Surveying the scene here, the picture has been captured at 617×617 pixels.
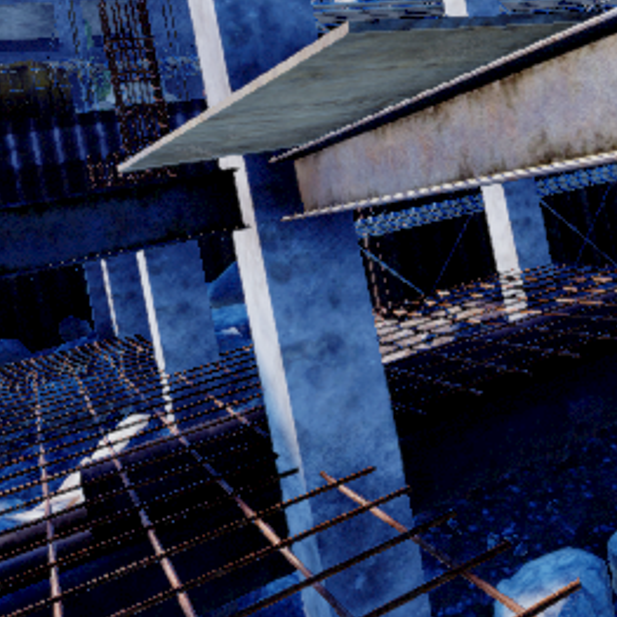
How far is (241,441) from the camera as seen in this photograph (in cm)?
716

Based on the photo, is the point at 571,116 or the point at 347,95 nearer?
the point at 571,116

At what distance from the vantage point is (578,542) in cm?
813

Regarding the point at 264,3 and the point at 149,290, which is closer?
the point at 264,3

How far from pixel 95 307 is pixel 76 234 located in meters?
14.8

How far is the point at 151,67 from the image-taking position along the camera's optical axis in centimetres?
958

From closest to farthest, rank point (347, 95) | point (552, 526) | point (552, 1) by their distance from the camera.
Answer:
point (347, 95), point (552, 526), point (552, 1)

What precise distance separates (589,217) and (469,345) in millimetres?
10256

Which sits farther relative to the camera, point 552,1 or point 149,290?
point 552,1

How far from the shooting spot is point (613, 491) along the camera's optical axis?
8.67 m

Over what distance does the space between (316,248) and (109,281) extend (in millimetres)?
10012

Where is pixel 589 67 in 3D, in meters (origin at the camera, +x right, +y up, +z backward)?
(0.80, 0.69, -1.99)

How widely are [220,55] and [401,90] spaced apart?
2.34 meters

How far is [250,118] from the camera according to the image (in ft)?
8.50

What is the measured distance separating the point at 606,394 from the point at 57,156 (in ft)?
54.9

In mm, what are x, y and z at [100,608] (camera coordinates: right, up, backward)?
(-1388, -2065, -6549)

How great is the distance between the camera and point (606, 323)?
831cm

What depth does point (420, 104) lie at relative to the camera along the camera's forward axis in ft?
9.32

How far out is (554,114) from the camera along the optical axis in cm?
220

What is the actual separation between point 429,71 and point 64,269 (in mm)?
20026

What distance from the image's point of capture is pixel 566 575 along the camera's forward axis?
6.27 m

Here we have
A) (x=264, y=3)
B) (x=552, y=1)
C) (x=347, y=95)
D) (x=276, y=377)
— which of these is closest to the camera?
(x=347, y=95)

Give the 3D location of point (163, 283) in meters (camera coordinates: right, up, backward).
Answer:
(-1.58, 0.38, -9.46)
